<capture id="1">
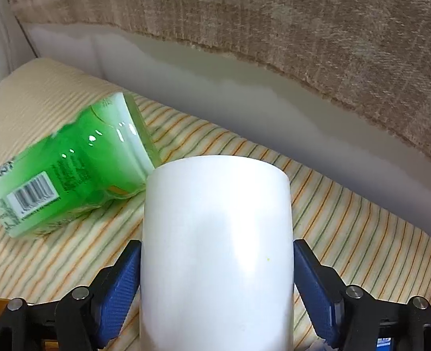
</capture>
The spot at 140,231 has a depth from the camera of 15.6 centimeters.
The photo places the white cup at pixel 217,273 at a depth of 7.6 centimeters.
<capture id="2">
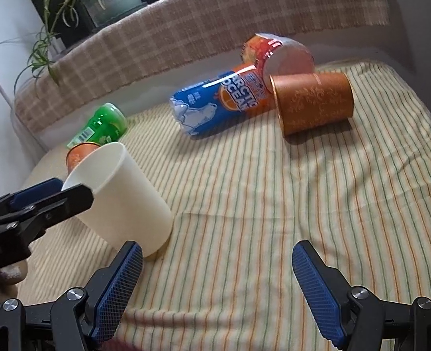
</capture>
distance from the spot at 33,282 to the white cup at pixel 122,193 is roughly 24.5 centimeters
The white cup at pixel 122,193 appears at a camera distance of 17.9 centimeters.
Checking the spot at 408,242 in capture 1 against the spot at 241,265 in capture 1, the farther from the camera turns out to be the spot at 408,242 in capture 1.
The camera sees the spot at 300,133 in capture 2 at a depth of 26.9 centimeters.
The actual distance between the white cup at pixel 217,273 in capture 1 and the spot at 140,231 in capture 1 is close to 9.5 centimeters.
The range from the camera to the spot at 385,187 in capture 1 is 15.4 centimeters.
